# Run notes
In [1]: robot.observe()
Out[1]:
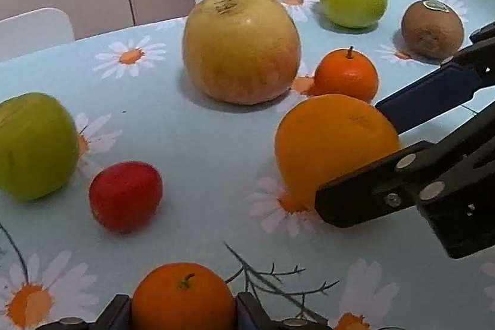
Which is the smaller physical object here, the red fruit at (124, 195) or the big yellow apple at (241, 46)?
the red fruit
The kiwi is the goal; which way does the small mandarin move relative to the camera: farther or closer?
farther
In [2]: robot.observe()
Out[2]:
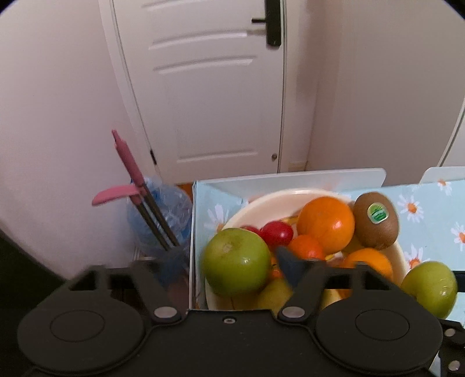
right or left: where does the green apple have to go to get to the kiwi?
right
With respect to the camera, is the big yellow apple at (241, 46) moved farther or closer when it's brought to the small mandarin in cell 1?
closer
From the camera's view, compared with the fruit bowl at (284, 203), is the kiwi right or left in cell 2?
right
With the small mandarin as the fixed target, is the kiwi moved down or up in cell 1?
down
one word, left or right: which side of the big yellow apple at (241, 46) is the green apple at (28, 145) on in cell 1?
left
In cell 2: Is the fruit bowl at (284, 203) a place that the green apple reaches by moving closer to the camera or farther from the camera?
farther
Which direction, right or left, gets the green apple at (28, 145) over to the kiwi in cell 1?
right
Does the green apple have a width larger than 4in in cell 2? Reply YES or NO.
NO
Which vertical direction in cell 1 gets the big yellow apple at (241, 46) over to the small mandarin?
down
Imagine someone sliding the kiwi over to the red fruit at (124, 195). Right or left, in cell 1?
left
